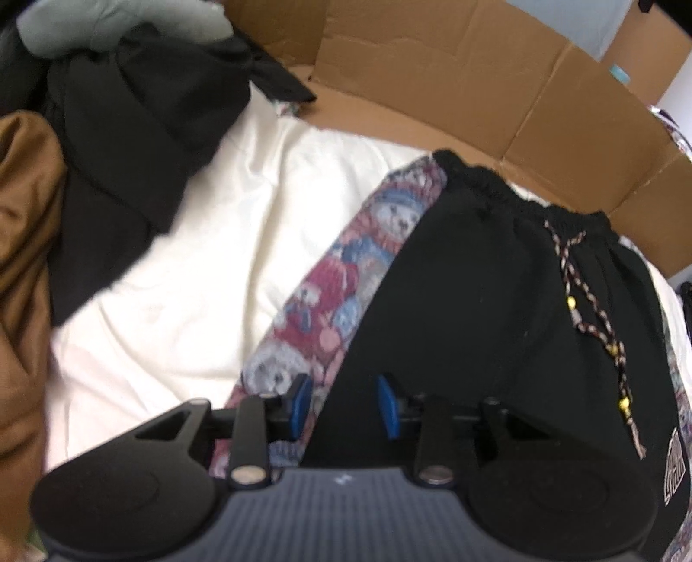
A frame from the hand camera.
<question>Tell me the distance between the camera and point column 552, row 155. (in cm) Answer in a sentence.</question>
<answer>In camera coordinates, point column 552, row 155 has a depth of 33.2 centimeters.</answer>
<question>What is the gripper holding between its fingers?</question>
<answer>Nothing</answer>
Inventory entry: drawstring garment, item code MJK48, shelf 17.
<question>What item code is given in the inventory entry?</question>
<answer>The item code is MJK48.</answer>
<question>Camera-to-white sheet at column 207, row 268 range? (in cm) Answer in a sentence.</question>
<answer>The estimated depth of the white sheet at column 207, row 268 from the camera is 16.8 centimeters.</answer>
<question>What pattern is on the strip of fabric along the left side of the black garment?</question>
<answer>It has a colourful teddy bear print in reds, blues and greys.</answer>
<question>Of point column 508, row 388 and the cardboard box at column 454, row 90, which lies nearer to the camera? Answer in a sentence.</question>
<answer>Between point column 508, row 388 and the cardboard box at column 454, row 90, the one more in the foreground is point column 508, row 388.</answer>
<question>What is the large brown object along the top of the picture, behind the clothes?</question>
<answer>A cardboard box</answer>
